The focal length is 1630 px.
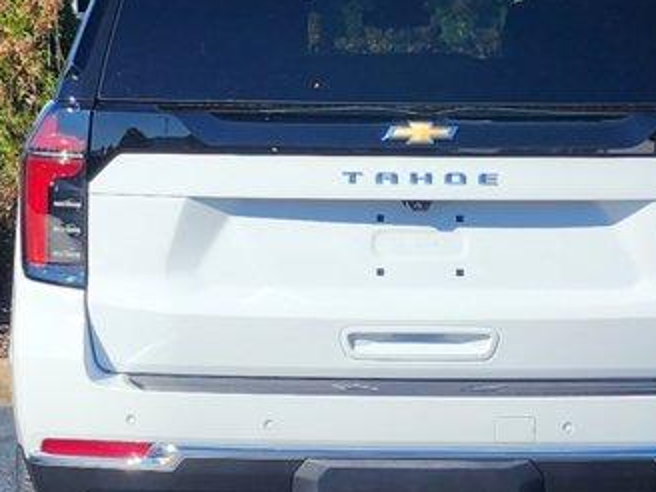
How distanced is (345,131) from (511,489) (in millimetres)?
930

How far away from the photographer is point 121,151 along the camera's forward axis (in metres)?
3.91

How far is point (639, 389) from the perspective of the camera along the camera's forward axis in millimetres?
3853

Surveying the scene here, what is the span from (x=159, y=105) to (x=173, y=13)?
0.98 feet

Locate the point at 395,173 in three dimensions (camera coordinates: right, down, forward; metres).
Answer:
(0.16, -0.17, 3.83)

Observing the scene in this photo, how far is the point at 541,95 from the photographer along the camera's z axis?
3.97 m

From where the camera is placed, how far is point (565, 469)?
3.82 m

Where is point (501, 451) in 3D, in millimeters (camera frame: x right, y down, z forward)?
(409, 485, 3829)

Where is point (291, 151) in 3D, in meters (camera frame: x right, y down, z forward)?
(-0.09, -0.22, 3.85)

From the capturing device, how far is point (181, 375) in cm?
388

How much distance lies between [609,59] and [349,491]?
125 cm

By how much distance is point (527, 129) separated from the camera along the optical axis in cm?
387

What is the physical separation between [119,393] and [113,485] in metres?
0.23

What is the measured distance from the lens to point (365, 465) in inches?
151

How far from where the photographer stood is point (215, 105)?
3.95 m

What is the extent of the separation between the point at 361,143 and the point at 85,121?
0.67 m

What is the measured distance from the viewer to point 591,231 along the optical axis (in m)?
3.87

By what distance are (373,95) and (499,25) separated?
46 cm
